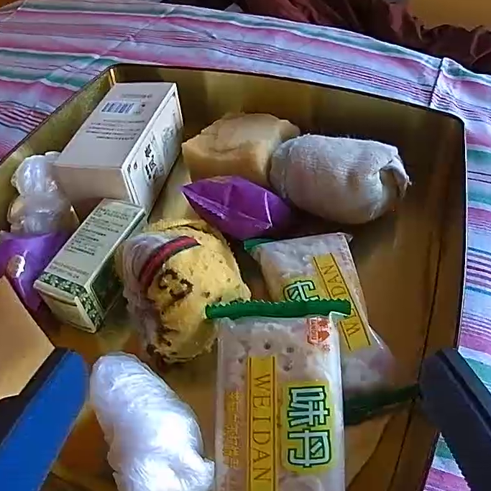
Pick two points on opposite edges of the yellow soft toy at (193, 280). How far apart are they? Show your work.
True span ≈ 5.4 cm
Edge pixels: (129, 310), (235, 261)
Span in the image = √((235 − 129)² + (310 − 261)²) = 117 px
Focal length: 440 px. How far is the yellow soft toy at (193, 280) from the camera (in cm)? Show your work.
Depth = focal length × true span ÷ span in the image = 440 × 5.4 ÷ 117 = 20.3 cm
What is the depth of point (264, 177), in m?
0.263
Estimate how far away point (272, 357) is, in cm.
16.8
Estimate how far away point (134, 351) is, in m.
0.217
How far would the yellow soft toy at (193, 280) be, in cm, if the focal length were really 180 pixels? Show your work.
Depth = focal length × true span ÷ span in the image = 180 × 5.4 ÷ 117 = 8.3 cm
